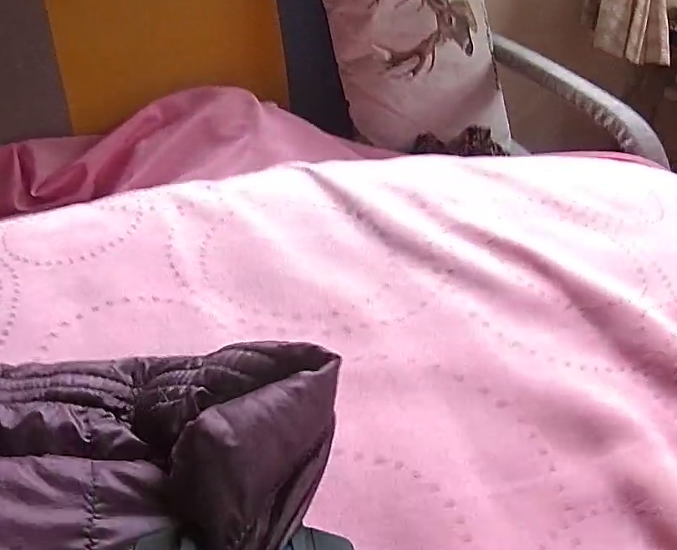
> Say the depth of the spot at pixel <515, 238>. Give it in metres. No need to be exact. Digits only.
0.30
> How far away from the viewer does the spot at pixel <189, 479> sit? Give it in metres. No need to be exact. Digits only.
0.10
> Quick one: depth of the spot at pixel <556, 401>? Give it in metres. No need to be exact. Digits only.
0.21
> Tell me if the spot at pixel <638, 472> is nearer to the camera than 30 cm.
yes
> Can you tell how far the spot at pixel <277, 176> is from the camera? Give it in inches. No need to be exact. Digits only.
14
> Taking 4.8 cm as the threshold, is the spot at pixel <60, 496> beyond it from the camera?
yes
